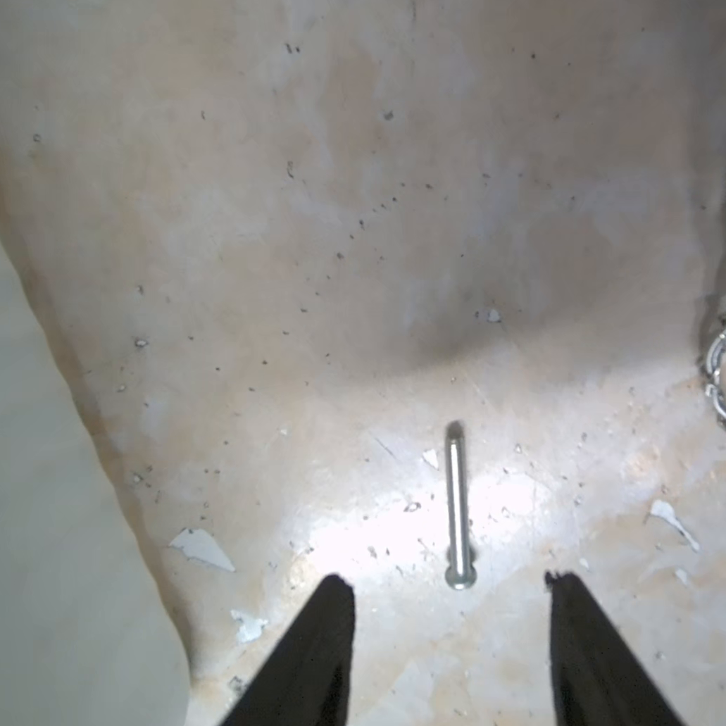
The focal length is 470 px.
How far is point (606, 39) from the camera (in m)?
0.12
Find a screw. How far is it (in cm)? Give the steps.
Location: (460, 574)
Edges: (459, 424), (460, 589)
Size in the image = sqrt((460 - 459)**2 + (589 - 424)**2) = 165 px
Actual size ~ 5.0 cm
Depth = focal length * actual size / size in the image = 470 * 5.0 / 165 = 14.2 cm
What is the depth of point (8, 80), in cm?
12.3
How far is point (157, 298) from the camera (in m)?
0.13
